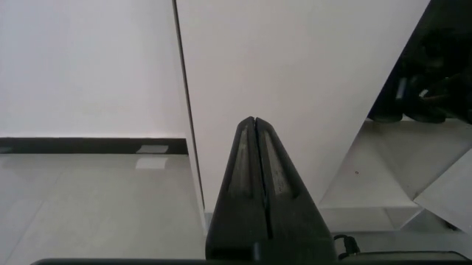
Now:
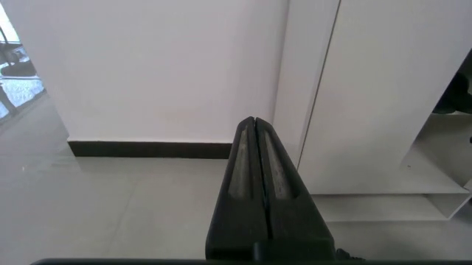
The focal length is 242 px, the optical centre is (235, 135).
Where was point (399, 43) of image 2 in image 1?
[301, 45]
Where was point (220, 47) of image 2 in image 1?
[127, 35]
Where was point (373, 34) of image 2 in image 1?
[260, 34]
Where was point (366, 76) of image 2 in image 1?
[264, 88]
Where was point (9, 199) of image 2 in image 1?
out of view
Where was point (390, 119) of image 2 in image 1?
[310, 135]
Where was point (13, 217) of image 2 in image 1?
out of view
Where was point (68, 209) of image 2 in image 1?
out of view
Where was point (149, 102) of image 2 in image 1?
[63, 98]
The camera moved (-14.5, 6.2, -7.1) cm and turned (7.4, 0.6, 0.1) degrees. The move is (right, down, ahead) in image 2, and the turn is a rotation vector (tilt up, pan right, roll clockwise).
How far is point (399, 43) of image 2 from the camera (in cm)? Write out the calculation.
Same point in image 1: (301, 45)
Lens distortion: small
Corrected for the turn = (301, 45) rotated by (-7.4, -0.6, -0.1) degrees = (296, 79)
Parallax in x = 296 - 399 = -103 px
Pixels from centre = 296 - 235 = 61 px
Depth = (focal length * move right - pixels from centre * move ahead) / parallax = (242 * (-14.5) - 61 * (-7.1)) / (-103) = (-3509 - (-433.1)) / (-103) = -3075.9 / (-103) = 29.9 cm
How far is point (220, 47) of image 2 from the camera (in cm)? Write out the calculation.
Same point in image 1: (127, 35)
Lens distortion: small
Corrected for the turn = (127, 35) rotated by (-7.4, -0.6, -0.1) degrees = (129, 70)
Parallax in x = 129 - 220 = -91 px
Pixels from centre = 129 - 235 = -106 px
Depth = (focal length * move right - pixels from centre * move ahead) / parallax = (242 * (-14.5) - (-106) * (-7.1)) / (-91) = (-3509 - 752.6) / (-91) = -4261.6 / (-91) = 46.8 cm
